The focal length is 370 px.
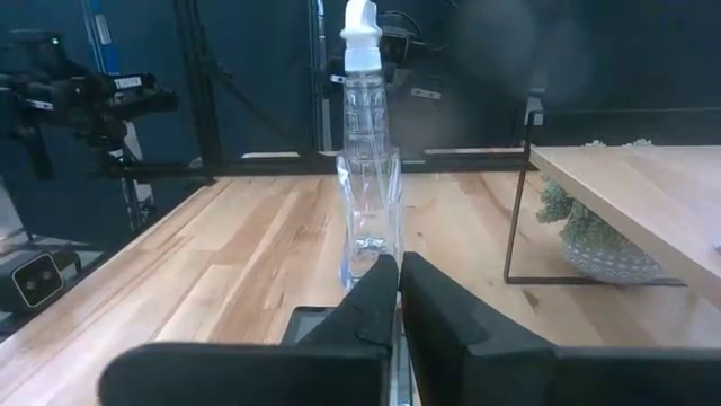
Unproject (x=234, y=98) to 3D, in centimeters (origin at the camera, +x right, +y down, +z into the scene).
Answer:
(-26.4, -21.9, 74.4)

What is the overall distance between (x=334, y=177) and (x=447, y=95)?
0.894ft

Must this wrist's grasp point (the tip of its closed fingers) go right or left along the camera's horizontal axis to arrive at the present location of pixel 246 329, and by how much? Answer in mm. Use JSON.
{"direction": "left", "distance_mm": 119}

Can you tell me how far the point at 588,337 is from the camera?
315 mm

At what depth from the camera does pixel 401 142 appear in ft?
2.470

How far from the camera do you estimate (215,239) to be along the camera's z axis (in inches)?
19.72

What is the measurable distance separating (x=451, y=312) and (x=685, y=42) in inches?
31.15

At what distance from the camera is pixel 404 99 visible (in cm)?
58.3

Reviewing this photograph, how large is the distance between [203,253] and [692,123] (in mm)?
544

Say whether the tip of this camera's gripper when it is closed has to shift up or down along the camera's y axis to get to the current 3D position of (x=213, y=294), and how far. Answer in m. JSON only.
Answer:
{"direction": "down", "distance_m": 0.077}

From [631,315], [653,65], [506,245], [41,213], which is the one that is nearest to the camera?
[631,315]

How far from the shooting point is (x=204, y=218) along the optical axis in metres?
0.567

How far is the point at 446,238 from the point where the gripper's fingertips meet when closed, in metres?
0.391

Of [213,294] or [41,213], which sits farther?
[41,213]

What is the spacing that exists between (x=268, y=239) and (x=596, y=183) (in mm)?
387

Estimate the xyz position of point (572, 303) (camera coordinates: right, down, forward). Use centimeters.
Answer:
(20.7, 9.7, 35.6)

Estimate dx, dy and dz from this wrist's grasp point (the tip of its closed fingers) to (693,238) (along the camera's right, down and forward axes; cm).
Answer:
(14.5, -0.3, 6.0)

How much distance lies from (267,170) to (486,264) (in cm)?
50.5

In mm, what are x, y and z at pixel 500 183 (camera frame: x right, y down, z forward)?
(255, -41, 674)

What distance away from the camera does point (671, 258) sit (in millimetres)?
169

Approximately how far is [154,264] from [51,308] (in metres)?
0.105

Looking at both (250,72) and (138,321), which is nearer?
(138,321)

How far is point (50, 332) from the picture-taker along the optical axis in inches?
13.30

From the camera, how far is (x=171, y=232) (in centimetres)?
52.3

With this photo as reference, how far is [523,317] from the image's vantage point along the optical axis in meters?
0.341

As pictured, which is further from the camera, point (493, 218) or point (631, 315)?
point (493, 218)

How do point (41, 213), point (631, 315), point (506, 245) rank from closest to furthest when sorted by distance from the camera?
point (631, 315), point (506, 245), point (41, 213)
